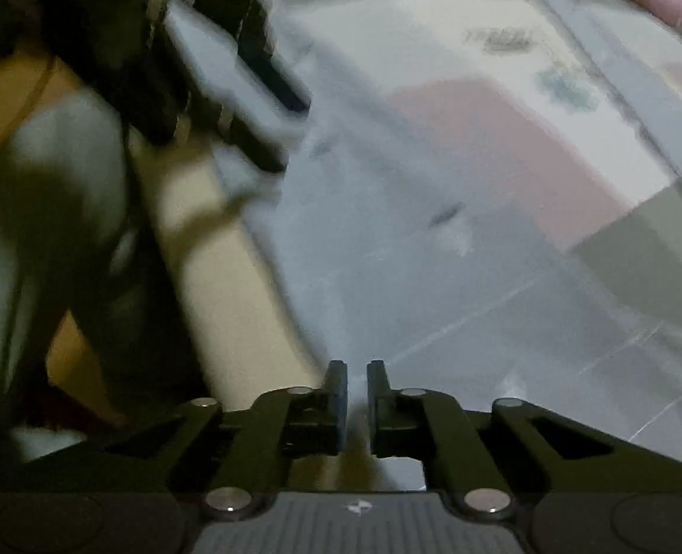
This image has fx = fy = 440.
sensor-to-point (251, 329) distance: 20.2 cm.
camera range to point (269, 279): 21.3 cm.
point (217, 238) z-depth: 22.6 cm.
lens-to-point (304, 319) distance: 20.2 cm.
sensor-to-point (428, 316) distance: 20.6 cm.
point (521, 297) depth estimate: 21.7 cm.
